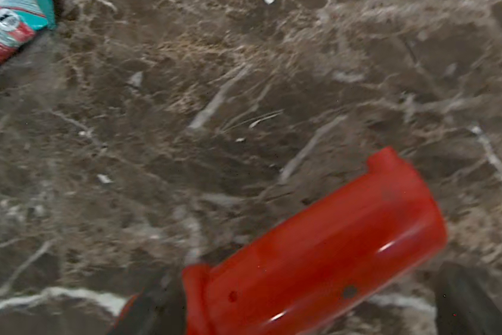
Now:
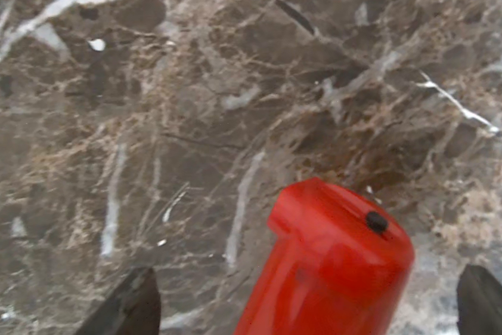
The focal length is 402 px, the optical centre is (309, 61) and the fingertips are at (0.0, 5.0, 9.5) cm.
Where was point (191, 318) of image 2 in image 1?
[231, 202]
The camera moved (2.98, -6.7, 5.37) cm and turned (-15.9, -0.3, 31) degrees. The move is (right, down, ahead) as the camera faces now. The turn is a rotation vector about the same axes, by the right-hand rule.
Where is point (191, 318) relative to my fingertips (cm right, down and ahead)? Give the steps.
In image 1: (231, 202)
Lens distortion: small
Without the rotation = (231, 202) rotated by (15.9, 0.3, -31) degrees = (288, 108)
Disparity in y = 108 - 318 = -210 px
Pixels from centre = 108 - 61 = 47 px
Depth = (focal length · move down - pixels from centre · move ahead) / disparity = (402 · (-6.7) - 47 · 5.37) / (-210) = (-2693.4 - 252.39) / (-210) = -2945.79 / (-210) = 14.0 cm
Right of the camera ≈ -4.1 cm
Down from the camera ≈ 8.4 cm
From the fingertips = (right, down, depth) - fingertips = (-4.1, 8.4, 14.0) - (0.0, 5.0, 9.5) = (-4.1, 3.4, 4.5) cm
Would closing now pinch that exact spot? no
